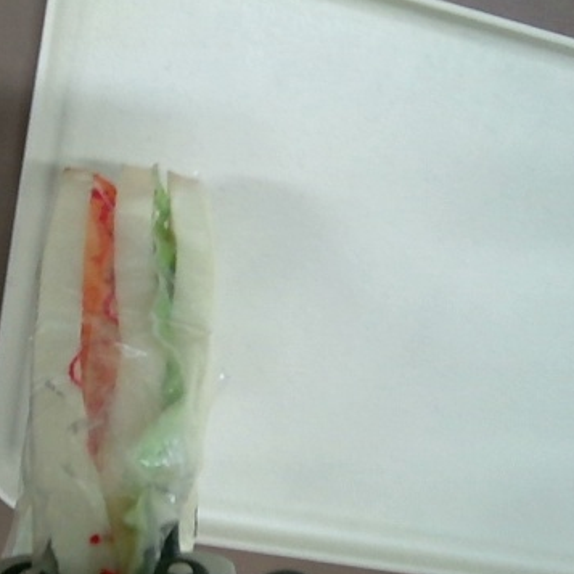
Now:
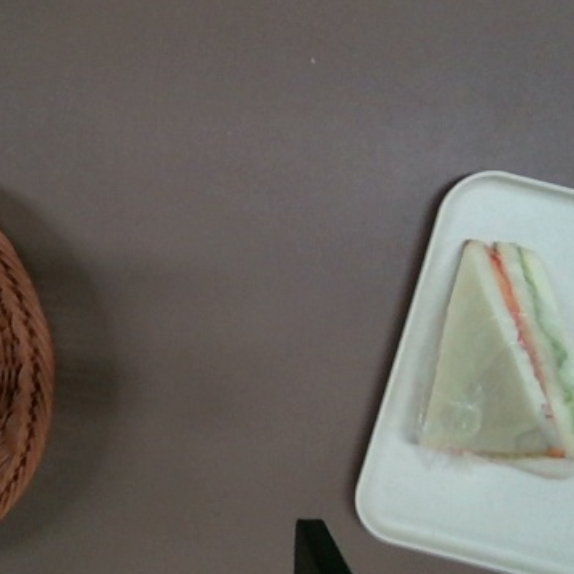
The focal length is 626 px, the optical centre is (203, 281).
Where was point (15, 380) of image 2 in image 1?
out of view
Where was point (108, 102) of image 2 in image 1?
out of view
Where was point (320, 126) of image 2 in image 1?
out of view
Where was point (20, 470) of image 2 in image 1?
out of view
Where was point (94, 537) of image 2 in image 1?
out of view
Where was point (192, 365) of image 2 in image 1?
out of view
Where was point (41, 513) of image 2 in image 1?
out of view
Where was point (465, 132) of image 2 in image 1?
out of view
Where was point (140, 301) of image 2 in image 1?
out of view
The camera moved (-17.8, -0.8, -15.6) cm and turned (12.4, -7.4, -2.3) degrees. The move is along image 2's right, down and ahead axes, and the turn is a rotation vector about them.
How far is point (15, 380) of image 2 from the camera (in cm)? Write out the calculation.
Same point in image 1: out of view, so can't triangulate
Depth by eye ≈ 43.8 cm
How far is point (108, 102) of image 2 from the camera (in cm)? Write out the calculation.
Same point in image 1: out of view, so can't triangulate
Depth by eye ≈ 42.9 cm
